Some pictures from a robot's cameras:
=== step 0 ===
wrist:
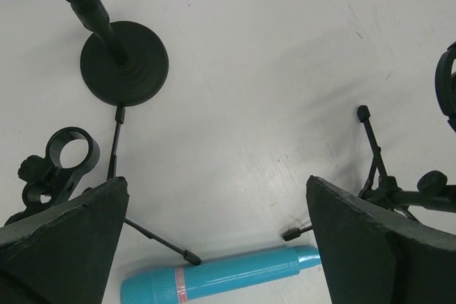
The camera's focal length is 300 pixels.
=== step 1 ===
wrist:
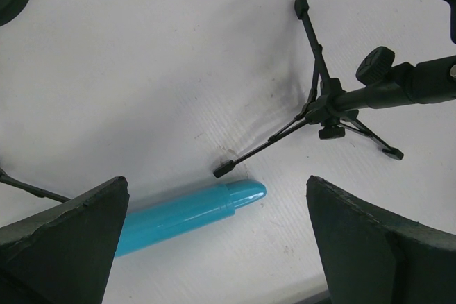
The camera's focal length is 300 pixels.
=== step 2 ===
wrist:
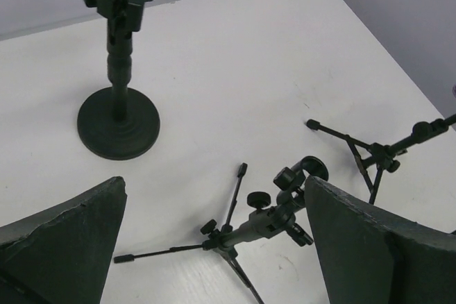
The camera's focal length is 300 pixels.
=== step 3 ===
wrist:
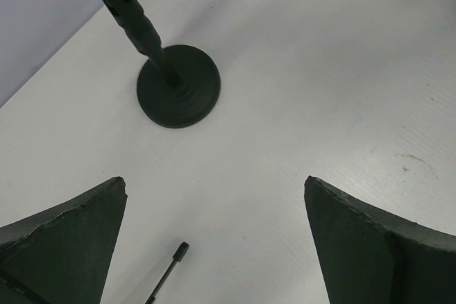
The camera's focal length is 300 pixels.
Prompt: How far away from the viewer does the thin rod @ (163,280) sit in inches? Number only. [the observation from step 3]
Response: 12.9

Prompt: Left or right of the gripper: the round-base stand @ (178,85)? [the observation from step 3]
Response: left

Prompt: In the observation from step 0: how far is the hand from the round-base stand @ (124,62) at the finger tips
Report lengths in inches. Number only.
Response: 10.8

